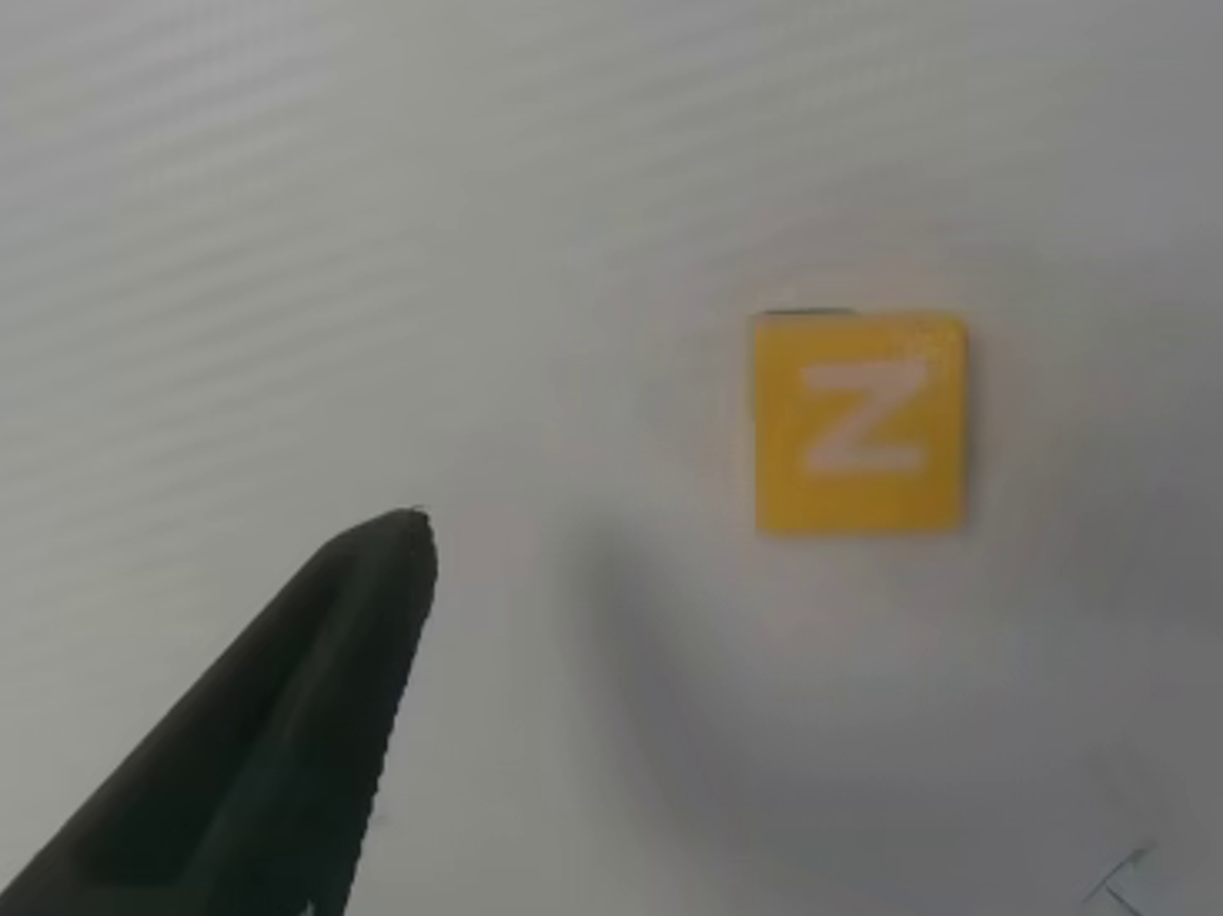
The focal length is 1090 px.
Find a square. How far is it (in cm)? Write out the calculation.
Location: (857, 376)
Opposite edges: (858, 315), (858, 533)
Size in the image = 533 - 315 = 218 px
Physical size ≈ 3.0 cm
Distance from the camera = focal length × physical size / size in the image = 1090 × 3.0 / 218 = 15.0 cm
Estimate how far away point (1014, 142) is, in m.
0.15
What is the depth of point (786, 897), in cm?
19.7
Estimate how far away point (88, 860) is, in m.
0.08
